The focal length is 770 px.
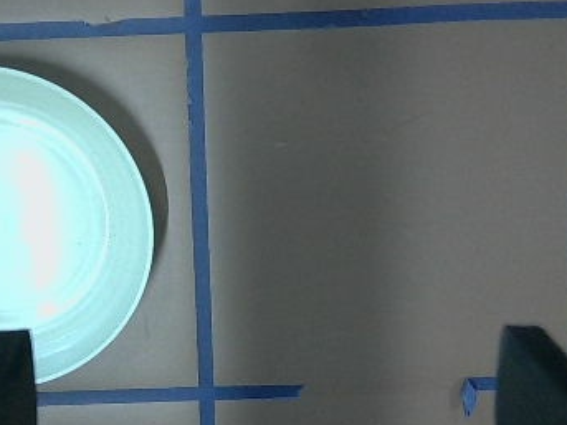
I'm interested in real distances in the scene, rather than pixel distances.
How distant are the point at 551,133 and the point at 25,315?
0.34 metres

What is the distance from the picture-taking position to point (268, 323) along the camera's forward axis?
0.50 m

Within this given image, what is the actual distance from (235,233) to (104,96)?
116 millimetres

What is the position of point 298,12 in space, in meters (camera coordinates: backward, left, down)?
(-0.445, -0.009, -0.116)

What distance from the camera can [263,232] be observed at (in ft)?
1.58

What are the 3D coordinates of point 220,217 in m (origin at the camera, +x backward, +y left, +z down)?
(-0.477, 0.039, 0.003)

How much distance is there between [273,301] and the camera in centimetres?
49.6

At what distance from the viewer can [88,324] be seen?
18.70 inches

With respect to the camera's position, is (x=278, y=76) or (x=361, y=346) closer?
(x=278, y=76)

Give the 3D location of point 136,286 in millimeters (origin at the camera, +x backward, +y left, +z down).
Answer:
(-466, 89, 45)

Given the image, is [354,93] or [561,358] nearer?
[561,358]

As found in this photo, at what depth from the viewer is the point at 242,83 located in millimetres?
454

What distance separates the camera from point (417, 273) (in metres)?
0.50

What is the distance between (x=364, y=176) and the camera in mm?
478

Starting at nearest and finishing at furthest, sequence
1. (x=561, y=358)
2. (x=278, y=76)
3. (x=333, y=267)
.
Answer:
1. (x=561, y=358)
2. (x=278, y=76)
3. (x=333, y=267)

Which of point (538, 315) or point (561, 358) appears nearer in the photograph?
point (561, 358)

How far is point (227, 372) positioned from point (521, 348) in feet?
1.25

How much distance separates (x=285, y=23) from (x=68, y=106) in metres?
0.13

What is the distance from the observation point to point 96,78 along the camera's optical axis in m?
0.45

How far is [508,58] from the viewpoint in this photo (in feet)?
1.52

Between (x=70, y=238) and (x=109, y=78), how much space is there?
0.334ft

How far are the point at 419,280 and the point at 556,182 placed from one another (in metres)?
0.10

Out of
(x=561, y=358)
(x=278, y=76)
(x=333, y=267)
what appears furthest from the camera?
(x=333, y=267)
